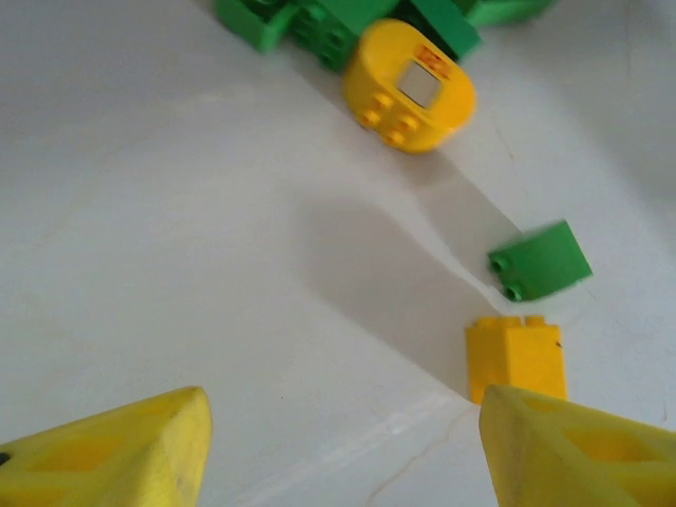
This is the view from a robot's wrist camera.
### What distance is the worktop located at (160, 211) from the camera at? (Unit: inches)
roughly 7.1 in

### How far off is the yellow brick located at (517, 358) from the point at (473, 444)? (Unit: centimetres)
roughly 5.4 cm

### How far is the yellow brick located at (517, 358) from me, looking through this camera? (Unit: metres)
roughly 0.186 m

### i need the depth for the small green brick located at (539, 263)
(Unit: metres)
roughly 0.208 m

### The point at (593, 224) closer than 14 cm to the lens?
no

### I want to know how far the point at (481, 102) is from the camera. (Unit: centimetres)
roughly 24.3 cm

